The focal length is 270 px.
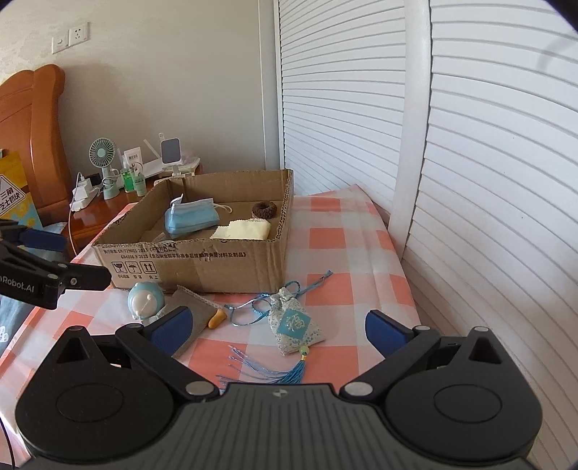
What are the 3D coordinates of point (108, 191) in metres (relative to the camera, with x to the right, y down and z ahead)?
(-0.580, -0.189, 0.756)

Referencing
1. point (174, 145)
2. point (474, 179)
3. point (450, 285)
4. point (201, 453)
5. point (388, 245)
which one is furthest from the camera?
point (174, 145)

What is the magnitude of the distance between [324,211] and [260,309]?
24.1 cm

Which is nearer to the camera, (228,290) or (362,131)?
(228,290)

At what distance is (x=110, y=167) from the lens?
2.491 feet

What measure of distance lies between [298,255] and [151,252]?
193 millimetres

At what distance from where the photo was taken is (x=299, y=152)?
884 millimetres

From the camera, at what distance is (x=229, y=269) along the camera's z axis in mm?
289

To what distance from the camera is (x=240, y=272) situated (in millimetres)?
290

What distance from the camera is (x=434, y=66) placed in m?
0.243

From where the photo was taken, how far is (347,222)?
1.431ft

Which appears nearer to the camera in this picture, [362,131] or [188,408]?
[188,408]

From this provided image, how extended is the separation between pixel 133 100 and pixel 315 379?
105.5 centimetres

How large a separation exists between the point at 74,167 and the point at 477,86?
1235 mm

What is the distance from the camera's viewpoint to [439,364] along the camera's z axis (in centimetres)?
8.4

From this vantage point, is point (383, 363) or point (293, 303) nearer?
point (383, 363)

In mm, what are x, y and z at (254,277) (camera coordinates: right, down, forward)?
(-29, 33, 294)

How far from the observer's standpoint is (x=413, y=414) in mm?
48

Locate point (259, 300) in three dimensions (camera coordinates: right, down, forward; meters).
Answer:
(-0.025, 0.061, 0.309)

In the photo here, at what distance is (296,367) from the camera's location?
8.94 inches

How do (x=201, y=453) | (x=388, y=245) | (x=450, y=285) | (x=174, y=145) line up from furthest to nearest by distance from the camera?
(x=174, y=145) > (x=388, y=245) > (x=450, y=285) > (x=201, y=453)

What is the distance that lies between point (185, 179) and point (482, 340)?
512 millimetres

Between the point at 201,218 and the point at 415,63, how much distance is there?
389 millimetres
